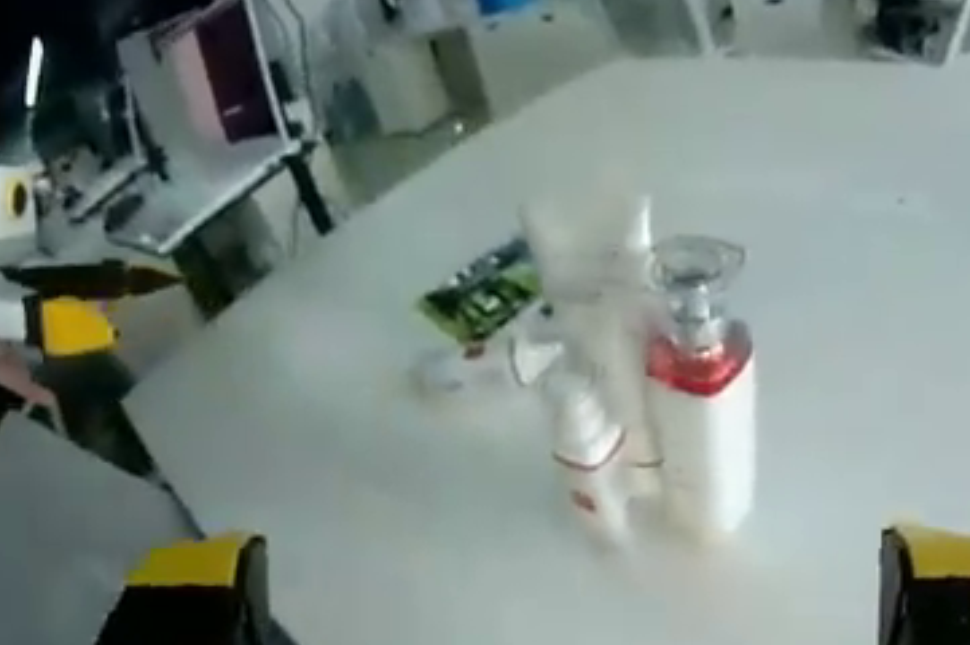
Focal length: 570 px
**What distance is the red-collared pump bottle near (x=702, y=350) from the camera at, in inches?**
The z-distance from the camera to the red-collared pump bottle near (x=702, y=350) is 8.4 in.

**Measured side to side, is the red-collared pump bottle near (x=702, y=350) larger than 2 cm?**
yep

